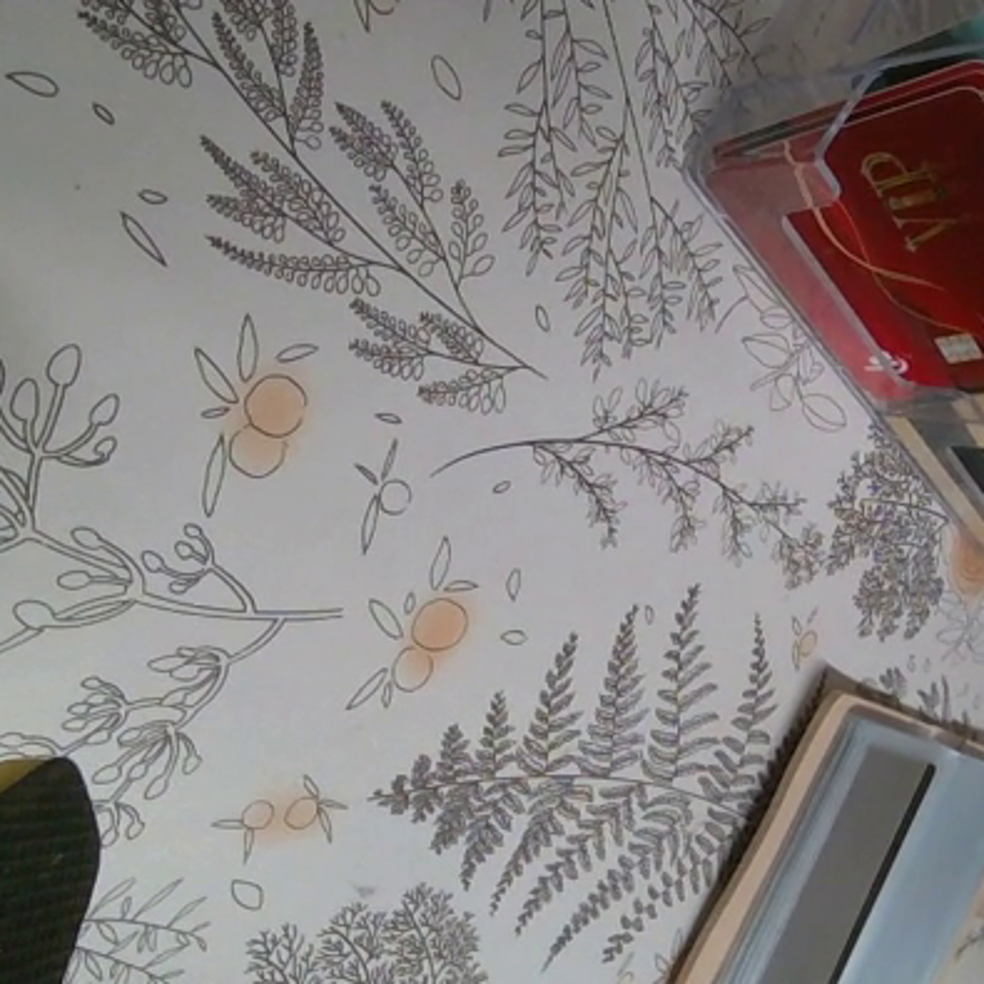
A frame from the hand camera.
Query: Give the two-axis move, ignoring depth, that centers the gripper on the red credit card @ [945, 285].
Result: 8.4 centimeters to the right, then 1.3 centimeters up.
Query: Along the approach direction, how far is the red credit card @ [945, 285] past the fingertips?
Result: Roughly 13.3 centimeters.
